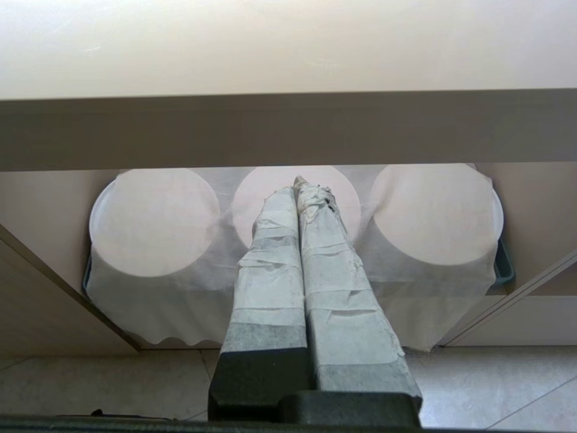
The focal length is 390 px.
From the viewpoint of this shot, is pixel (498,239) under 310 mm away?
No
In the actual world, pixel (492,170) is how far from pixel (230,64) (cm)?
63.7 cm
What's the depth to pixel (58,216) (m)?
0.605 m
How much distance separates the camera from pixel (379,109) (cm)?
31.5 cm
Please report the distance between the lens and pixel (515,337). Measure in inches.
39.7 in
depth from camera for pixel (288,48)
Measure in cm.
32.1 cm
